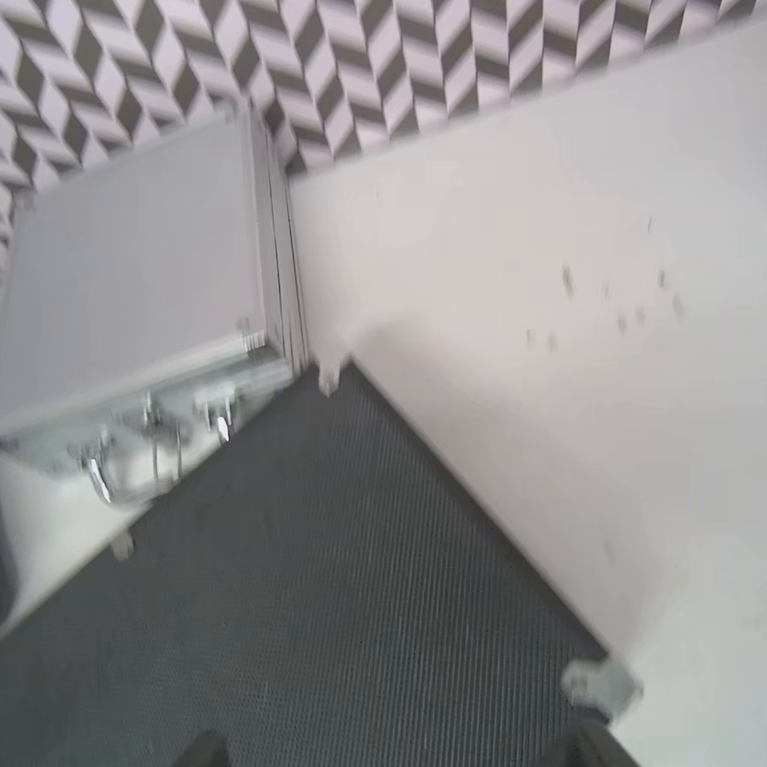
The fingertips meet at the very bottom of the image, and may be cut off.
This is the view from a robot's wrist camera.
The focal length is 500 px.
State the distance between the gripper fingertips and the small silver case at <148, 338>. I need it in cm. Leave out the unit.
25.7

